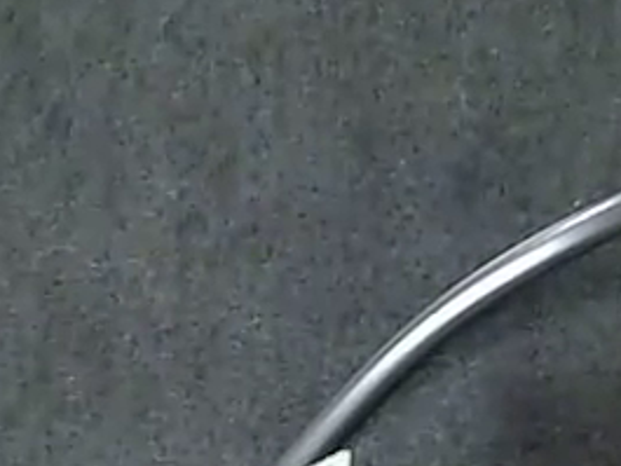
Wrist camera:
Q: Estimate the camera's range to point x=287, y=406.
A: approx. 0.153 m
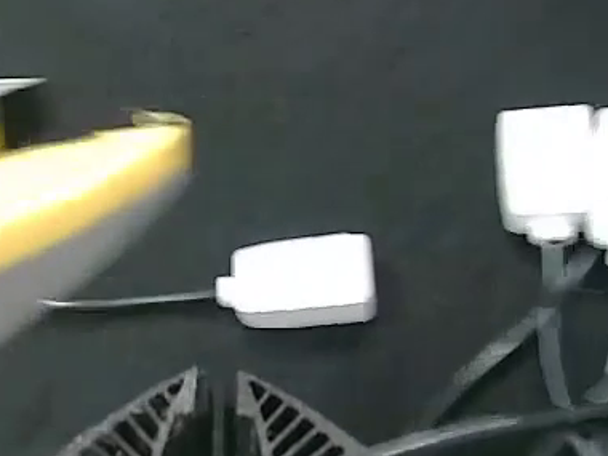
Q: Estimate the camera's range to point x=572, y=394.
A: approx. 0.251 m
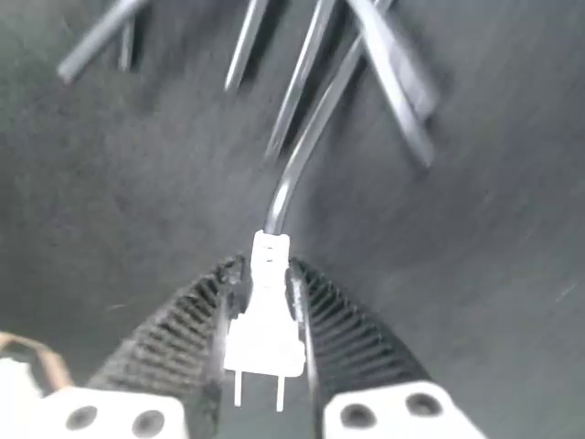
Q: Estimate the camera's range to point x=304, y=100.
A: approx. 0.131 m
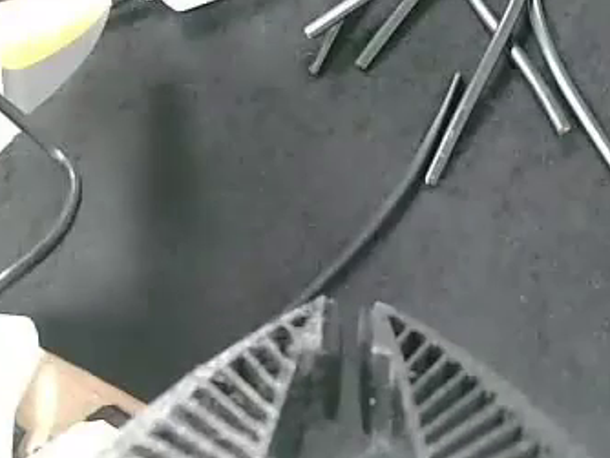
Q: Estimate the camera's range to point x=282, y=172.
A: approx. 0.289 m
